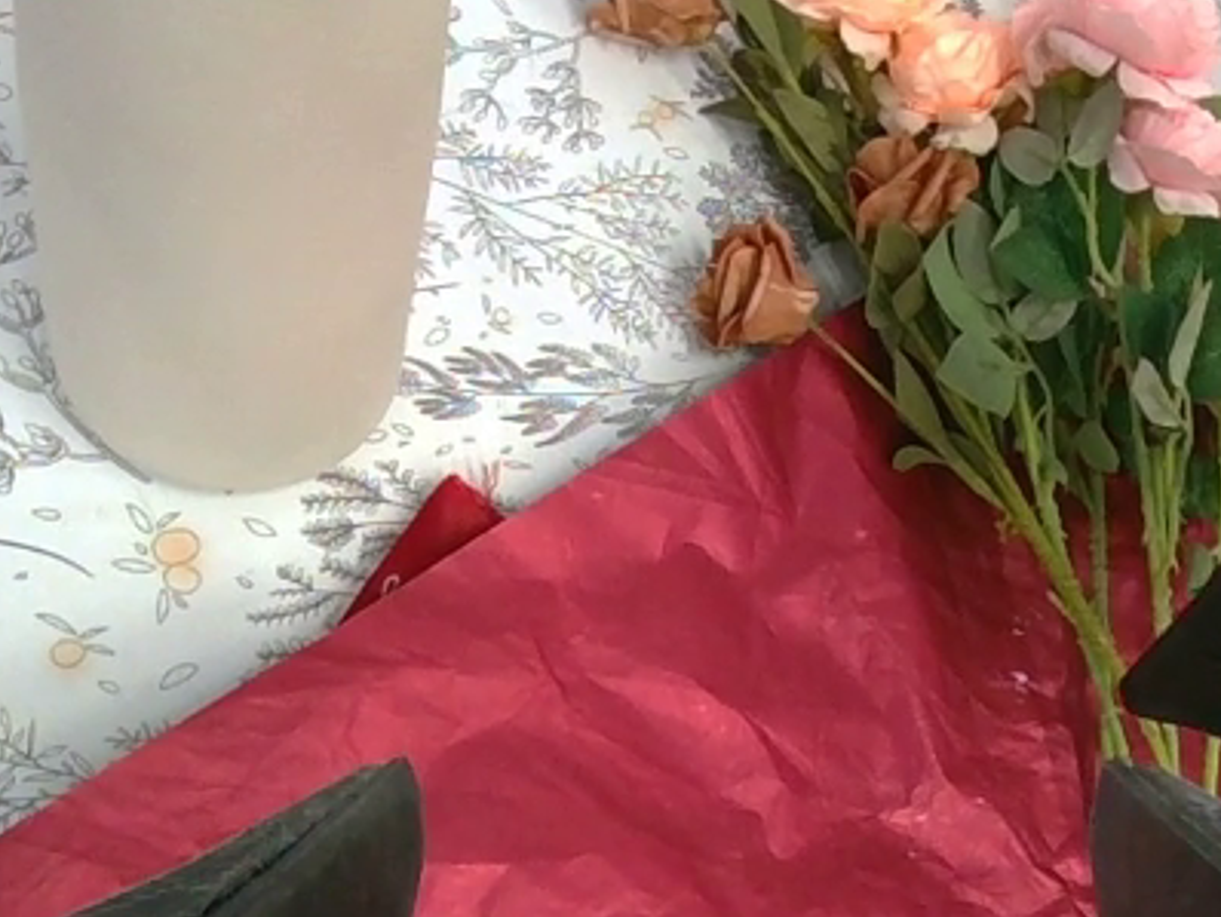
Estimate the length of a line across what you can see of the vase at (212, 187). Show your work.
Actual size ≈ 8.5 cm
Endpoints: (32, 187), (431, 187)
Apparent size = 431 - 32 = 399 px
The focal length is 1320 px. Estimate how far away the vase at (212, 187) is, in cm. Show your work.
Distance from the camera = focal length * actual size / apparent size = 1320 * 8.5 / 399 = 28.1 cm
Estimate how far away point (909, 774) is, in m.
0.454
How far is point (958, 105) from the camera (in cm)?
48.1
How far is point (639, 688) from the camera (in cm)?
42.3
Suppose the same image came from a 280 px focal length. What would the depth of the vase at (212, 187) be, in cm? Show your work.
Distance from the camera = focal length * actual size / apparent size = 280 * 8.5 / 399 = 6.0 cm
